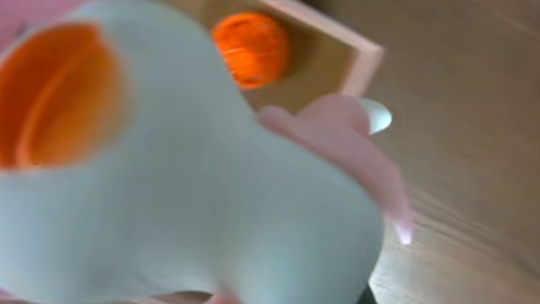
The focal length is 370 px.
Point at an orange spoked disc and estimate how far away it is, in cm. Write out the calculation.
Pixel: (249, 34)
Edge pixels: (238, 14), (273, 81)
Size in the image = sqrt((273 - 238)^2 + (81 - 14)^2) = 76 px
True size ≈ 5.2 cm
Depth = focal length * true size / size in the image = 370 * 5.2 / 76 = 25.3 cm
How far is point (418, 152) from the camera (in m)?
0.31
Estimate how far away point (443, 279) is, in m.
0.35
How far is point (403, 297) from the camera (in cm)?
35.0
